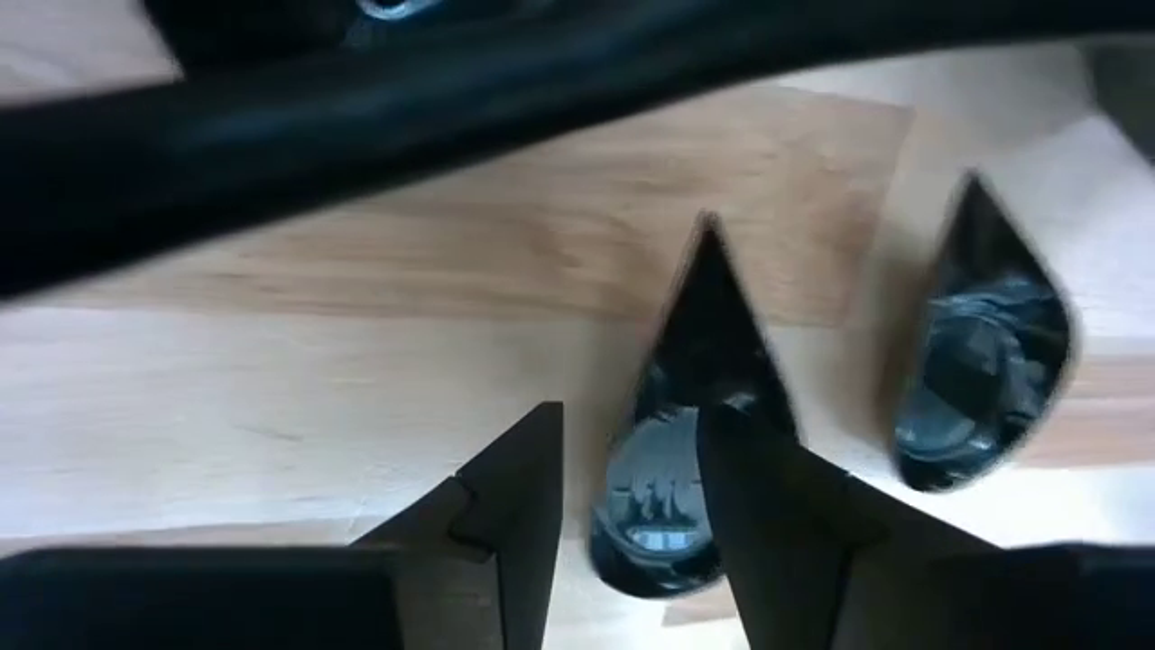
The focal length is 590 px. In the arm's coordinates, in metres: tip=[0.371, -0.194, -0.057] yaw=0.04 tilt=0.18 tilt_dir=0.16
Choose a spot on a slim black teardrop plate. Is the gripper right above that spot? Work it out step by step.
Slim black teardrop plate: pixel (708, 372)
Going straight down, the gripper lands at: (633, 429)
Gap right in the image ≈ 0.013 m
Gap up in the image ≈ 0.011 m
Image right, in the arm's axes = (cos(yaw), sin(yaw)) = (cos(0.04), sin(0.04)) = (0.999, 0.040)
Image up, in the arm's axes = (-sin(yaw), cos(yaw)) = (-0.040, 0.999)
Move = gap right * image right + gap up * image up = 0.013 * (0.999, 0.040) + 0.011 * (-0.040, 0.999) = (0.013, 0.012) m
Goal = tip + move = (0.371, -0.194) + (0.013, 0.012) = (0.384, -0.182) m
Distance to move = sqrt(0.013^2 + 0.012^2) = 0.018 m
Lined up (within 0.02 m)? 0.018 < 0.02, so yes
